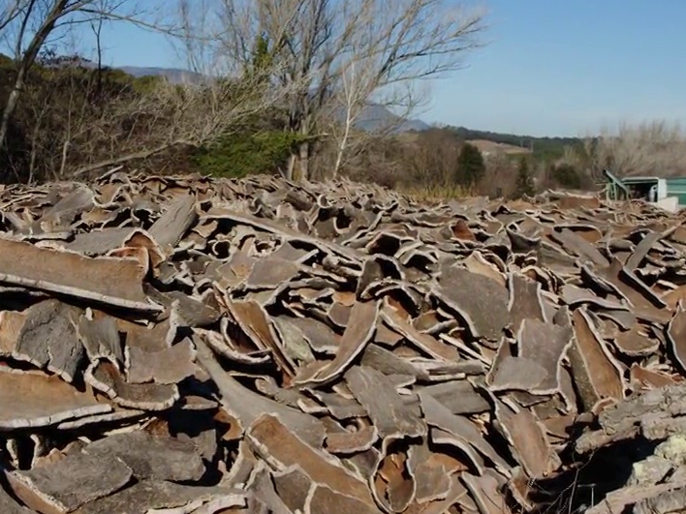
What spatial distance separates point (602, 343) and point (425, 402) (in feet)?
3.32

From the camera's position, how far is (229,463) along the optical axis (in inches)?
110

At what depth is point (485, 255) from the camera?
4440mm

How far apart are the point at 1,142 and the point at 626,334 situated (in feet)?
39.4

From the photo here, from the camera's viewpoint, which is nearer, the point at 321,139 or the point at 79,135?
the point at 79,135

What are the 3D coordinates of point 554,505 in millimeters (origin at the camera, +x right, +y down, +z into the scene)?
(731, 869, 2980)

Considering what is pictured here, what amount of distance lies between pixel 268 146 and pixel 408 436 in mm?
17794

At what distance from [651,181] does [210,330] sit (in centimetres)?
2588

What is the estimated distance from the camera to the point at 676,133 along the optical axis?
2124 inches

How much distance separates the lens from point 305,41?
972 inches

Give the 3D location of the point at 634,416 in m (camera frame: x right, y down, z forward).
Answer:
(1.10, 0.61, 3.27)

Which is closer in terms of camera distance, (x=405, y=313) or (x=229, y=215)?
(x=405, y=313)

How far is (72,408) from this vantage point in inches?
92.8

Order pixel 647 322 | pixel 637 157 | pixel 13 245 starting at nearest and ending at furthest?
pixel 13 245
pixel 647 322
pixel 637 157

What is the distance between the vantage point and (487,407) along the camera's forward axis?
341cm

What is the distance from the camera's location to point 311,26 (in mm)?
24565

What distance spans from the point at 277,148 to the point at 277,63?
2378 millimetres

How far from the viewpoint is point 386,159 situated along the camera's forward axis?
1031 inches

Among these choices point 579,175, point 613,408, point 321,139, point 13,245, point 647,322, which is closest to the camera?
point 13,245

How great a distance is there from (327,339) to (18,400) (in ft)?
4.81

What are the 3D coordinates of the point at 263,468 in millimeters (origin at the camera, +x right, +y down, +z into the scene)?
(-268, 699, 2695)

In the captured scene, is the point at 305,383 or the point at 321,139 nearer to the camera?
the point at 305,383

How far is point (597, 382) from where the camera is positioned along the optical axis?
3657 mm
